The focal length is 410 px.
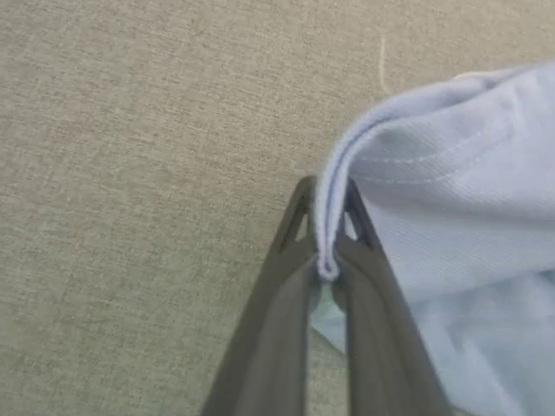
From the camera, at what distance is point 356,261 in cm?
7.9

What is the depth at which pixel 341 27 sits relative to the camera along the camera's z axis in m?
0.202

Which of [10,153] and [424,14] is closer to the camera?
[10,153]

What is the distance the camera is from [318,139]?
0.180 m

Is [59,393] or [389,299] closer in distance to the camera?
[389,299]

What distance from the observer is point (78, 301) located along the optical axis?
0.151m

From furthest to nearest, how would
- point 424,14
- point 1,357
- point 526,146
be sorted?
point 424,14
point 1,357
point 526,146

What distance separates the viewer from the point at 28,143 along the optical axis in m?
0.159

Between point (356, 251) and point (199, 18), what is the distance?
0.155 meters

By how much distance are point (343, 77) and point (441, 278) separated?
107 mm

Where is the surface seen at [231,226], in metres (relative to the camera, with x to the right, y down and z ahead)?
(-0.018, 0.007, 0.165)

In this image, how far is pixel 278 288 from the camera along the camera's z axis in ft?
0.248

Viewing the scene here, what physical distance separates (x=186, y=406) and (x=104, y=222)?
0.236 feet

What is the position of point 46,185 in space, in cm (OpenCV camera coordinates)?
(-8.6, -0.9, 15.7)

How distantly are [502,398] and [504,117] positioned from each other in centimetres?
10.8

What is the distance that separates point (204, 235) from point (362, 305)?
0.100m

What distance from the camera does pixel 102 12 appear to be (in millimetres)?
181

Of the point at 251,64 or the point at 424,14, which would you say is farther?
the point at 424,14

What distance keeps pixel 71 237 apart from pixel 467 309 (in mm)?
150

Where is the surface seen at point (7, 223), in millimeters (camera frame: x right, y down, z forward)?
(-96, 5, 152)

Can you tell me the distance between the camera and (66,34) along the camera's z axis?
0.572 feet

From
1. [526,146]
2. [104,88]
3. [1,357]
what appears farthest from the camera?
[104,88]

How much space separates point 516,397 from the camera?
0.511ft
